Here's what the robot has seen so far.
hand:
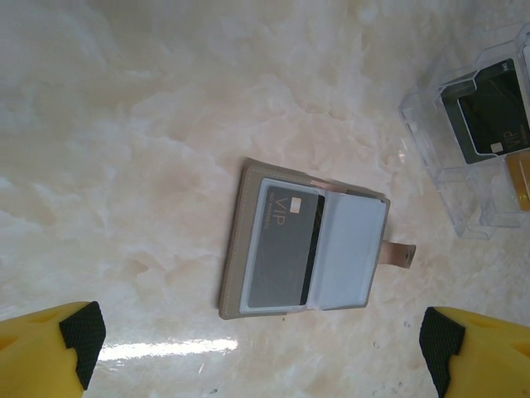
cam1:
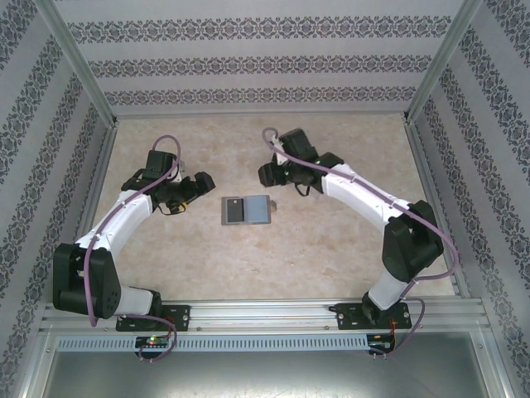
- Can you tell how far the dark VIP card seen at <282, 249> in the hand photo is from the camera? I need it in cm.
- Approximately 23.4 cm.
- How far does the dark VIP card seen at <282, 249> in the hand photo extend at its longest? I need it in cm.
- Approximately 8.5 cm.
